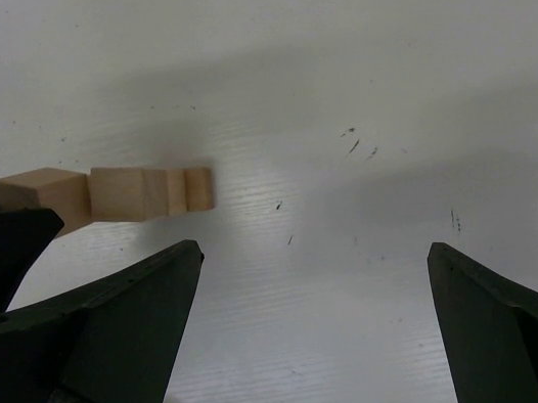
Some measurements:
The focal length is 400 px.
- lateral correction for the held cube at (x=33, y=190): Left.
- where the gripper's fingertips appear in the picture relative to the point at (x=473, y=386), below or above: Above.
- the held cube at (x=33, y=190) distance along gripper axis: 47 mm.
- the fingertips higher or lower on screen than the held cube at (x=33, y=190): Lower.
